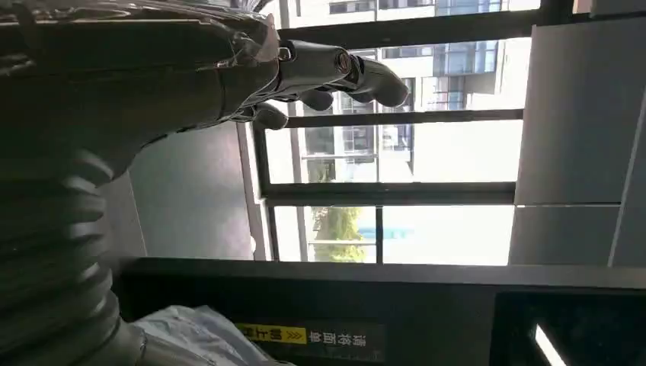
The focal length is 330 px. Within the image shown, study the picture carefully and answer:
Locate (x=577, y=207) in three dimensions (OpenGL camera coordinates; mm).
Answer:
(1522, -141, -1960)

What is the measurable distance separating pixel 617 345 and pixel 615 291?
55 millimetres

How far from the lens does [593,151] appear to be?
185.5 cm

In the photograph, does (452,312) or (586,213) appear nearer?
(452,312)

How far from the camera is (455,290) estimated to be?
30.7 cm

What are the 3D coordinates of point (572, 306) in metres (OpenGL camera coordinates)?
(0.222, -0.110, -0.292)

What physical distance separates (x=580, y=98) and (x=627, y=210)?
71.0cm

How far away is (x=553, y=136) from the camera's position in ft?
6.214

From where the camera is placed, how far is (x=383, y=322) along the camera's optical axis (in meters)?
0.330

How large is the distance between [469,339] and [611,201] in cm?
220.8

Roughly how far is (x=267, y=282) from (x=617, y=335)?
0.331 m

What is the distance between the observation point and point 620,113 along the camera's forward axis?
1.767 meters

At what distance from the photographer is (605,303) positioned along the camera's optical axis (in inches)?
11.29

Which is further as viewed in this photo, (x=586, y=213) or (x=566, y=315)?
(x=586, y=213)

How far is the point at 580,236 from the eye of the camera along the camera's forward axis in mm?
2001

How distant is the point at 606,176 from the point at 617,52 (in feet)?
2.217

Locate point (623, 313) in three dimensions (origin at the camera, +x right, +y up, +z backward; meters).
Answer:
(0.263, -0.114, -0.286)

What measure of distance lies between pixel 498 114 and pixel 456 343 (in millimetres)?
2223

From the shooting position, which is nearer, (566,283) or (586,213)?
(566,283)

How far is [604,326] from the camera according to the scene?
0.957ft

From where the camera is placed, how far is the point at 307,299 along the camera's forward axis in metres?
0.339
